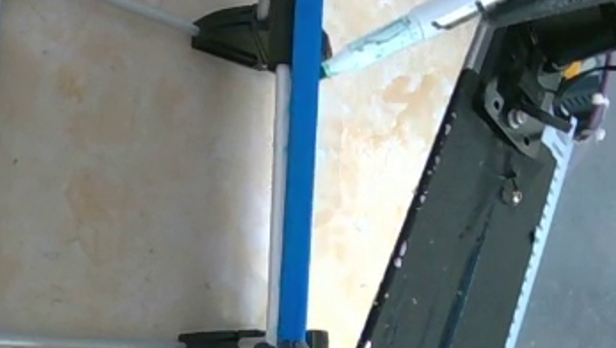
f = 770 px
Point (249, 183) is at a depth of 384 mm.
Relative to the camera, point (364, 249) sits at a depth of 435 mm.
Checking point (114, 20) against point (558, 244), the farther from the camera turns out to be point (558, 244).
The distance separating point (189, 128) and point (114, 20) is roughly 58 mm.
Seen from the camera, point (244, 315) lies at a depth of 370 mm.
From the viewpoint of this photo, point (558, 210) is 577 mm away.
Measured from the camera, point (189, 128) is 363 mm away.
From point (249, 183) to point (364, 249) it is 88 mm.
